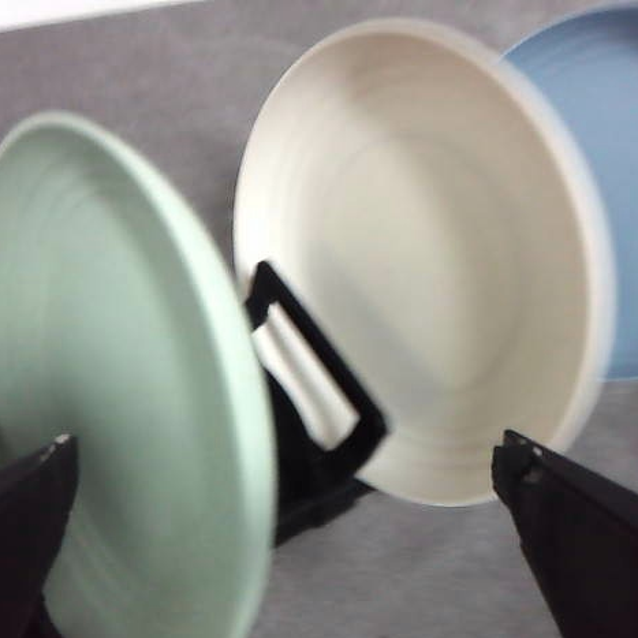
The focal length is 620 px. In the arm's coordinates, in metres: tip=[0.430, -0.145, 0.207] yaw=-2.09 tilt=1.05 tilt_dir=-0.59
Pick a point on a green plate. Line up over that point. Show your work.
Green plate: at (108, 334)
Spot straight below the gripper: (270, 533)
Gap right in the picture ≈ -0.063 m
Gap up in the picture ≈ 0.091 m
Picture right, in the arm's axes = (cos(yaw), sin(yaw)) = (cos(-2.09), sin(-2.09)) = (-0.496, -0.868)
Picture up, in the arm's axes = (-sin(yaw), cos(yaw)) = (0.868, -0.496)
Move = gap right · picture right + gap up · picture up = -0.063 · (-0.496, -0.868) + 0.091 · (0.868, -0.496) = (0.110, 0.010) m
New position = tip + move = (0.430, -0.145) + (0.110, 0.010) = (0.540, -0.135) m
Distance to move = √(0.110² + 0.010²) = 0.110 m
Lined up already (within 0.02 m)? 0.110 ≥ 0.02, so no
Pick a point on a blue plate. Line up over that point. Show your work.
Blue plate: at (627, 74)
Spot straight below the gripper: (270, 533)
Gap right in the picture ≈ 0.193 m
Gap up in the picture ≈ 0.266 m
Picture right, in the arm's axes = (cos(yaw), sin(yaw)) = (cos(-2.09), sin(-2.09)) = (-0.496, -0.868)
Picture up, in the arm's axes = (-sin(yaw), cos(yaw)) = (0.868, -0.496)
Move = gap right · picture right + gap up · picture up = 0.193 · (-0.496, -0.868) + 0.266 · (0.868, -0.496) = (0.135, -0.299) m
New position = tip + move = (0.430, -0.145) + (0.135, -0.299) = (0.565, -0.444) m
Distance to move = √(0.135² + (-0.299)²) = 0.328 m
Lined up already (within 0.02 m)? 0.328 ≥ 0.02, so no
